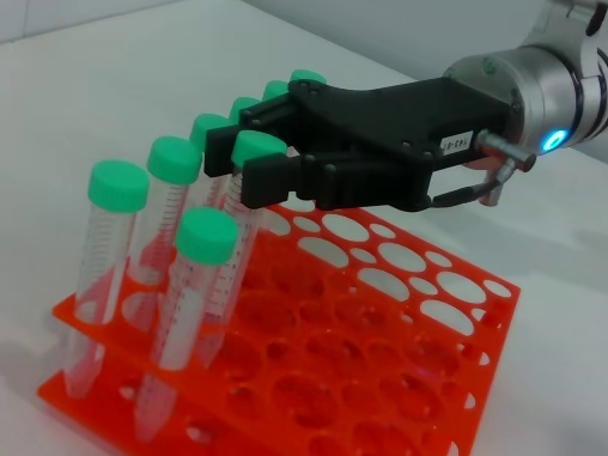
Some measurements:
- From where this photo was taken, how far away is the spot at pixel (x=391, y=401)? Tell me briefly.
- It's 31.3 cm away.
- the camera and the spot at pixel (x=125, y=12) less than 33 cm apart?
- Nope.
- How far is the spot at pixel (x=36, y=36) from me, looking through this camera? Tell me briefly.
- Around 62.0 cm.
